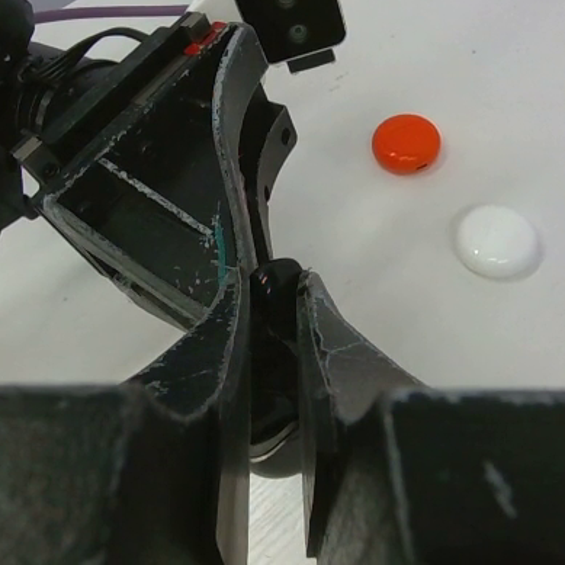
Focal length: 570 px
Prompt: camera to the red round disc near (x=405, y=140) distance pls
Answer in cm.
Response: Roughly 40.5 cm.

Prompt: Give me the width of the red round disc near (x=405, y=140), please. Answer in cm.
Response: My estimate is 4.8 cm.

